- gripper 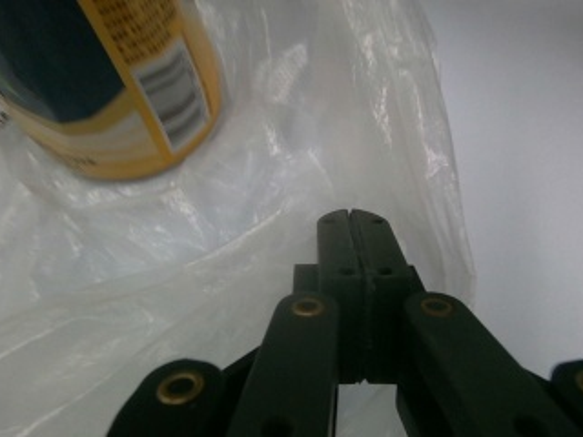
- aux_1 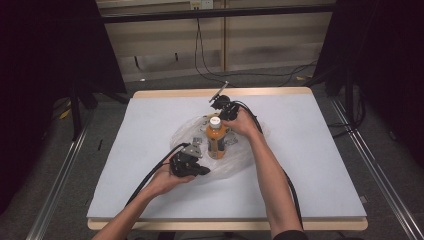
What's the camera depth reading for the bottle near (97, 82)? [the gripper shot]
9.2 cm
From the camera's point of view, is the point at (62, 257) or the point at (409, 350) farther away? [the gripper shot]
the point at (62, 257)
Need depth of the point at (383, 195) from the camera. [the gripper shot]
11.4 cm
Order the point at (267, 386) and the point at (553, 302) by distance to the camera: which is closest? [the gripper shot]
the point at (267, 386)
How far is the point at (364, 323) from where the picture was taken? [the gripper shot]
7.7 cm
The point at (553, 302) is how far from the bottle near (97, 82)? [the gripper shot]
13.8 cm
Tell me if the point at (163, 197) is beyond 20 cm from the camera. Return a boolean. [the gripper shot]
false
